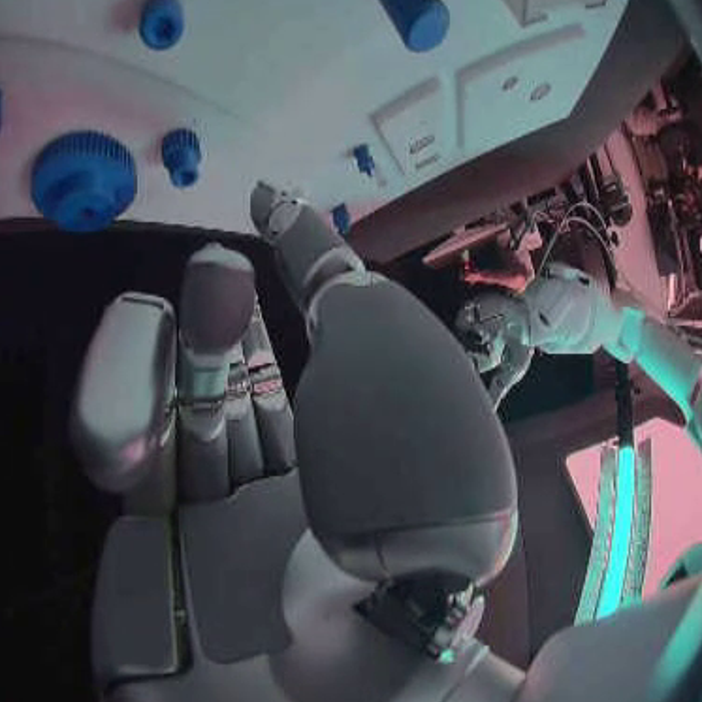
(1) Distance of the small blue knob @ (179, 157) from the lens?
Solution: About 9.5 cm.
